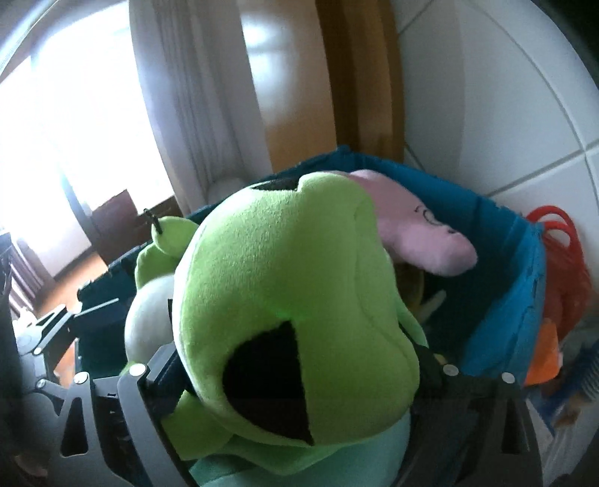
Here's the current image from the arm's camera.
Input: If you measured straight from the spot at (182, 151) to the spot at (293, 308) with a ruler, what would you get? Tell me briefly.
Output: Estimated: 1124 millimetres.
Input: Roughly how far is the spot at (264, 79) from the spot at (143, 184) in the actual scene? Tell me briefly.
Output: Looks like 983 millimetres.
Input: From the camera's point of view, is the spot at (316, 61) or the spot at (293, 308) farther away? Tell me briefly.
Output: Probably the spot at (316, 61).
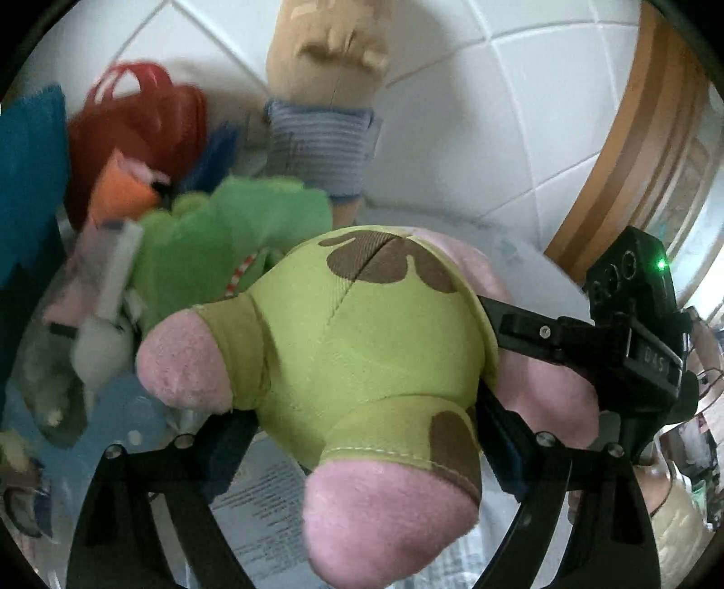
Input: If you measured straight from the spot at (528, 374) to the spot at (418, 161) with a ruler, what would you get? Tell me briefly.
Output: Estimated: 506 millimetres.
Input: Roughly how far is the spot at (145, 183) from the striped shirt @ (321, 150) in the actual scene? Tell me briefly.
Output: Looks like 220 millimetres.
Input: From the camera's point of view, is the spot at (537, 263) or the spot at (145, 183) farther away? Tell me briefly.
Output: Probably the spot at (537, 263).
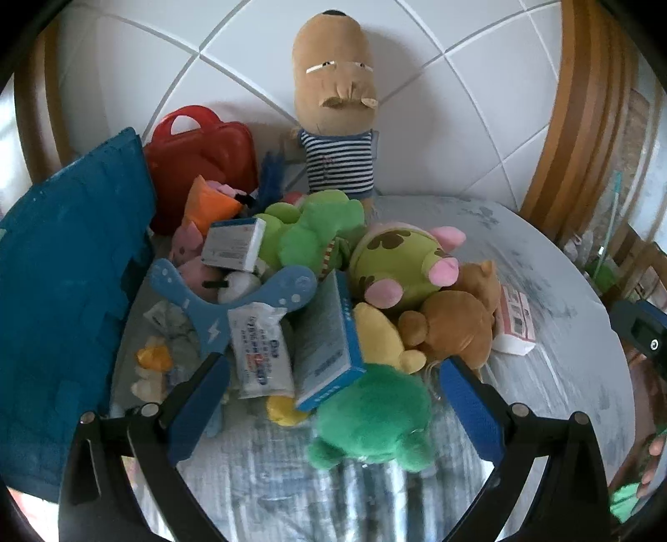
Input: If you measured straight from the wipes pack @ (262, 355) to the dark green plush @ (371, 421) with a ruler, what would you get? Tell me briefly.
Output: Estimated: 137 millimetres.
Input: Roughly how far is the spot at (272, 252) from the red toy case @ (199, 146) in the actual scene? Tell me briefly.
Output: Looks like 307 millimetres.
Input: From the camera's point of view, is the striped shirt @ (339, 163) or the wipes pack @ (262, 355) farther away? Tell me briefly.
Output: Probably the striped shirt.
